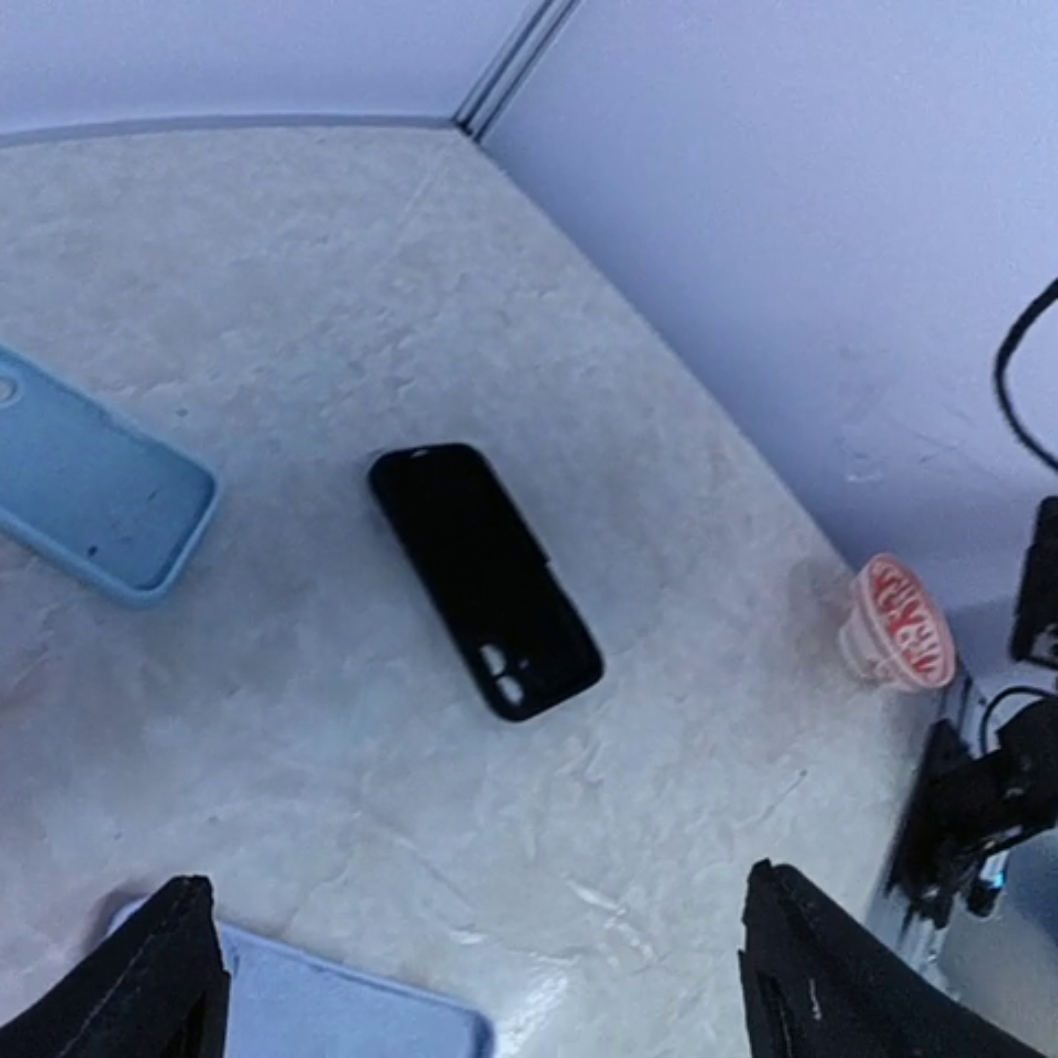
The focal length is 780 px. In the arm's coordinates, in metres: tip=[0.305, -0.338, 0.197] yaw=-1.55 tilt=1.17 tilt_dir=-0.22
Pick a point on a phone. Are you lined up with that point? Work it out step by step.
Phone: at (525, 644)
Spot straight below the gripper: (207, 978)
Gap right in the picture ≈ 0.136 m
Gap up in the picture ≈ 0.172 m
Picture right, in the arm's axes = (cos(yaw), sin(yaw)) = (cos(-1.55), sin(-1.55)) = (0.021, -1.000)
Picture up, in the arm's axes = (-sin(yaw), cos(yaw)) = (1.000, 0.021)
Move = gap right * picture right + gap up * picture up = 0.136 * (0.021, -1.000) + 0.172 * (1.000, 0.021) = (0.175, -0.132) m
Target = tip + move = (0.305, -0.338) + (0.175, -0.132) = (0.480, -0.470) m
Length of the move = sqrt(0.175^2 + (-0.132)^2) = 0.219 m
Lined up (within 0.02 m)? 0.219 >= 0.02, so no
